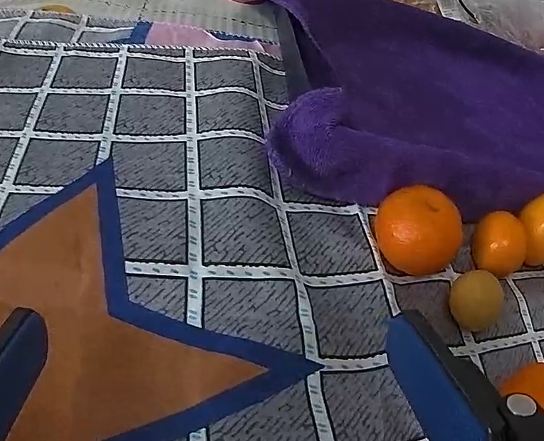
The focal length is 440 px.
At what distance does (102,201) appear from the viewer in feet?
0.57

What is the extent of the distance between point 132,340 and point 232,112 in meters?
0.13

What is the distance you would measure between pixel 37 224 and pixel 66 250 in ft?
0.06

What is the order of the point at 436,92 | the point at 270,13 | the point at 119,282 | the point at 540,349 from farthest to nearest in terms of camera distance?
the point at 270,13
the point at 436,92
the point at 540,349
the point at 119,282

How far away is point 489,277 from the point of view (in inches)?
7.03

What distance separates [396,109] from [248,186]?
5.36 inches

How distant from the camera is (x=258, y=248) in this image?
17.6 centimetres

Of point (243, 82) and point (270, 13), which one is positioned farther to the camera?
point (270, 13)

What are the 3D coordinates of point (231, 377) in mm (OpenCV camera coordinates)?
(-13, 53, 142)

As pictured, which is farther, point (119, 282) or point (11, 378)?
point (119, 282)

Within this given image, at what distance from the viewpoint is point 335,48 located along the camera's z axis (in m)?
0.31

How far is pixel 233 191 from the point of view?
0.624 ft

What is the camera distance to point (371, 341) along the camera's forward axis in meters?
0.17

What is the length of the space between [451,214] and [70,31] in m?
0.26

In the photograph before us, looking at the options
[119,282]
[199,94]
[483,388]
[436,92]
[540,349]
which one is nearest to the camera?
[483,388]

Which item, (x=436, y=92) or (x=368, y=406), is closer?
(x=368, y=406)

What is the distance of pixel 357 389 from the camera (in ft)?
0.49

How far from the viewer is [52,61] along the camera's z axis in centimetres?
23.1

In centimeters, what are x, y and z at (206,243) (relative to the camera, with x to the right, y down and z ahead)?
(-2.6, 0.9, 17.3)

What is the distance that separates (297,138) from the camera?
0.641 ft

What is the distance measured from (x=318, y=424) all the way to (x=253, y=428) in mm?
23

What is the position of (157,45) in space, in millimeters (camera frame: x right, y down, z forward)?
(-73, -114, 261)
